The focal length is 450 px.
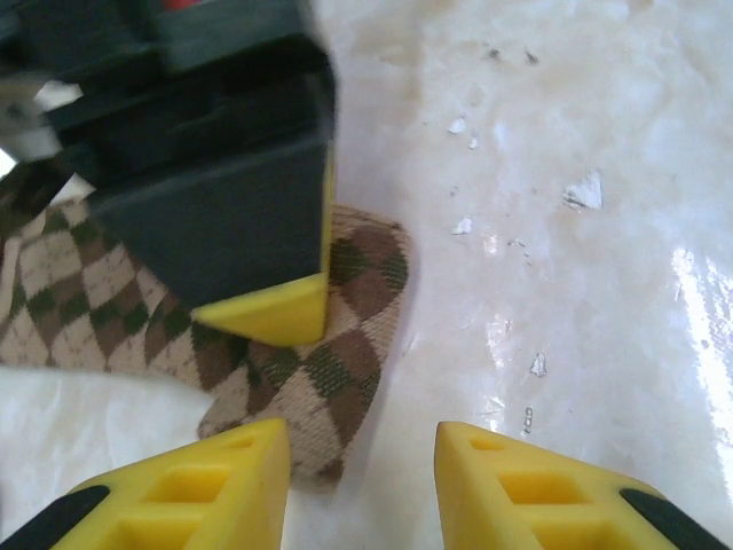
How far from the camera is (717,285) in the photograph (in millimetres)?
131

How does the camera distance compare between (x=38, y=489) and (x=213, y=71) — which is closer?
(x=213, y=71)

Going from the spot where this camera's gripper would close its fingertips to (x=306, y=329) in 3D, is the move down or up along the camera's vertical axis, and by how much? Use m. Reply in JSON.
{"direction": "up", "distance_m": 0.020}

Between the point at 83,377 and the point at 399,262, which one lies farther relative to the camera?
the point at 83,377

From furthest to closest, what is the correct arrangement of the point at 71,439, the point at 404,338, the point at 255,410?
1. the point at 71,439
2. the point at 404,338
3. the point at 255,410

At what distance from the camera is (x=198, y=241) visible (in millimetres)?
106

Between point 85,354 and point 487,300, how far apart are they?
155 mm

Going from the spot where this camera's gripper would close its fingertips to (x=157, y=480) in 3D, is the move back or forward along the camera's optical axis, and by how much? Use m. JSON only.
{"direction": "back", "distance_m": 0.026}

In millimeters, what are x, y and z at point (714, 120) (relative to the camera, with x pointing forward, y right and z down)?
(153, 122, -54)

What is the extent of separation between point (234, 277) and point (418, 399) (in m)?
0.070

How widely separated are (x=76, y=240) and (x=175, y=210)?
132 millimetres

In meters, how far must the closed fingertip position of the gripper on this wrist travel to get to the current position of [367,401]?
0.035

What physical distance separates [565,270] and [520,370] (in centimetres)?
3.7

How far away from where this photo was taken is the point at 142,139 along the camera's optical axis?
103 mm

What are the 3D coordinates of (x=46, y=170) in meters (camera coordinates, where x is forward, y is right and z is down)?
(0.141, -0.099, -0.034)

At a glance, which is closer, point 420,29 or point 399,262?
point 399,262

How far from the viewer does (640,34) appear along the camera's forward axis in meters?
0.177

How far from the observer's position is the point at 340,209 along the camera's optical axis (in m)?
0.154

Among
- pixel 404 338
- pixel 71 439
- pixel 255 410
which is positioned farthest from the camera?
pixel 71 439

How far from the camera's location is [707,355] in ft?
0.408

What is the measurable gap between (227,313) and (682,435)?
124 mm

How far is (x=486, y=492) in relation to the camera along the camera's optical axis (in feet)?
0.207

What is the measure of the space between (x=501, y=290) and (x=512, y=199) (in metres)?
0.036

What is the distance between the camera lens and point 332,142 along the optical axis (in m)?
0.107

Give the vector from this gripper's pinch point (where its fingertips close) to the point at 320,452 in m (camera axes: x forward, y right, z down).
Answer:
(0.025, -0.011, 0.012)

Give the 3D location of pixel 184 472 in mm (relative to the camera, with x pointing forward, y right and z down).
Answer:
(71, -28, 31)

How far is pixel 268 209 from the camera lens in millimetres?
104
